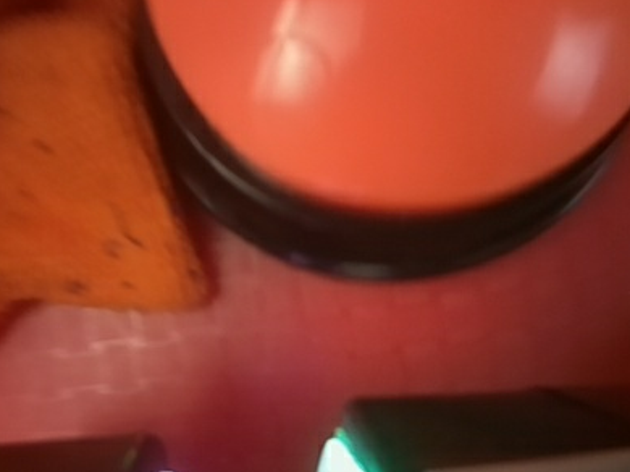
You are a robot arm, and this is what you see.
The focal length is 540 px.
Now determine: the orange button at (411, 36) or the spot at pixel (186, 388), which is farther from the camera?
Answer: spot at pixel (186, 388)
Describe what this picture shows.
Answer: A close-up of a large, glossy orange-red dome with a black rim, next to an orange piece with dark specks, on a reddish textured surface, with dark gripper parts and a bright green glow at the bottom edge.
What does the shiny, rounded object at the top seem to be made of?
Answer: Smooth, glossy plastic
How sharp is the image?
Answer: The image is soft and blurry, with little fine detail visible.
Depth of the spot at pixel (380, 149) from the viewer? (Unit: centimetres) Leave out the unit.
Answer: 6.8
